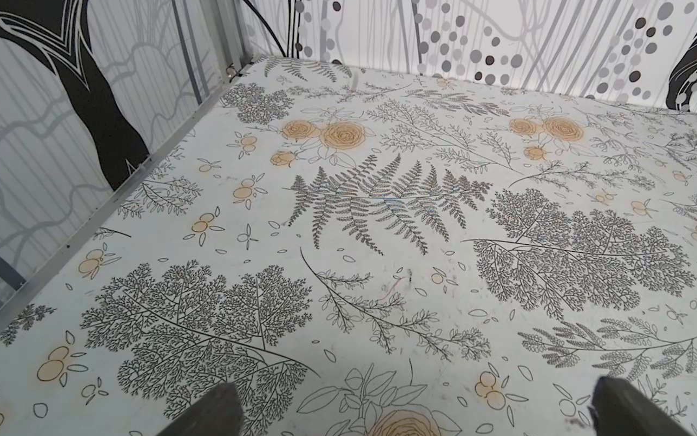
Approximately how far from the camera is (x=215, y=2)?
428 mm

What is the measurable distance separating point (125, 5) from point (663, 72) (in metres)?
0.545

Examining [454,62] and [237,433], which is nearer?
[237,433]

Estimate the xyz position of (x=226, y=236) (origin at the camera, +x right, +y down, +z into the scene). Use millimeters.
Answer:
(-79, 11, 268)

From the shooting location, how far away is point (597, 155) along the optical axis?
318 mm

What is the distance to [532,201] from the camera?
0.917 ft

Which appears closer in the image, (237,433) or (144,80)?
(237,433)

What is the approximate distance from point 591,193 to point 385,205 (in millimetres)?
179

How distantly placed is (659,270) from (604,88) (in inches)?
9.69

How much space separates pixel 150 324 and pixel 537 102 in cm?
39.9

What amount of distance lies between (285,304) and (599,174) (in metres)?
0.286

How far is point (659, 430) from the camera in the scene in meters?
0.067

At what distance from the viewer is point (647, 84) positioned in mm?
362

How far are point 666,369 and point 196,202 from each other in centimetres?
32.4

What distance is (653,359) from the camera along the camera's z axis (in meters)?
0.194

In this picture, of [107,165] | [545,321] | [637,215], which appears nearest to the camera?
[545,321]

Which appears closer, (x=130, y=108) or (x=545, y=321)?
(x=545, y=321)

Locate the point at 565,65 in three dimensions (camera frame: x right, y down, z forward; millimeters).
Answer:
(252, -166, 376)

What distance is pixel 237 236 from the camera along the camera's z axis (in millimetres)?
267

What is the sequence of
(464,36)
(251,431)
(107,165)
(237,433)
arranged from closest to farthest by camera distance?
1. (237,433)
2. (251,431)
3. (107,165)
4. (464,36)

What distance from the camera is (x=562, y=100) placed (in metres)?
0.385

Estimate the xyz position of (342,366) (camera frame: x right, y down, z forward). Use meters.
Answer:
(-0.001, 0.074, 0.207)

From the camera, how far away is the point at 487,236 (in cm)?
25.9
